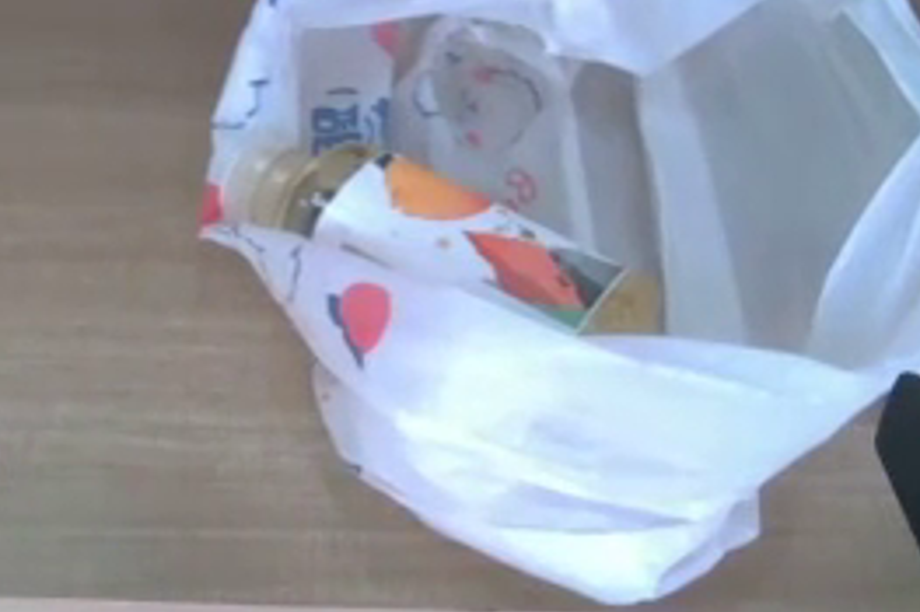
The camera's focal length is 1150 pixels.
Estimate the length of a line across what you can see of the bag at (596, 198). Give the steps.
Physical size ≈ 24.0 cm
Opposite edges: (315, 374), (906, 6)
Size in pixels = √((906 − 315)² + (374 − 6)²) = 696 px
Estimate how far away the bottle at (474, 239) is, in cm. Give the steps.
Physical size ≈ 18.0 cm
Opposite edges: (237, 163), (660, 299)
Size in pixels = √((660 − 237)² + (299 − 163)²) = 444 px
Depth = focal length × physical size ÷ size in pixels = 1150 × 18.0 ÷ 444 = 46.6 cm
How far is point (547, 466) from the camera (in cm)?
37.5
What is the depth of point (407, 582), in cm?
41.7
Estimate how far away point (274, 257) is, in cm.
43.0
